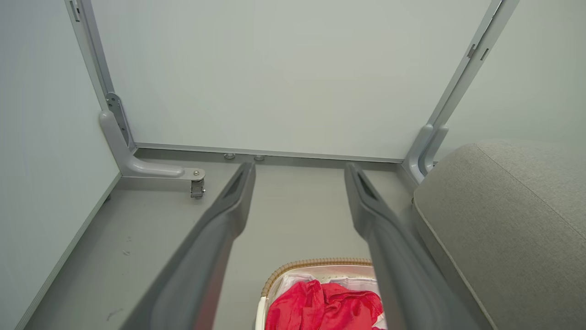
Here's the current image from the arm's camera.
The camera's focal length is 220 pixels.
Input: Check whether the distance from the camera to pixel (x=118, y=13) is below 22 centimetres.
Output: no
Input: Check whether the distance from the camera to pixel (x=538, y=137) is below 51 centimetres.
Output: no
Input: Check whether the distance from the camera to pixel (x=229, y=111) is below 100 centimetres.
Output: yes
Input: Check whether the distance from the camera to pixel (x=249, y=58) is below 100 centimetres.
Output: yes
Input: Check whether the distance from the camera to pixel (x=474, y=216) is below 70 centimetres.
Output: yes
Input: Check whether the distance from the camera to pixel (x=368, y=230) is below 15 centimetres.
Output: yes
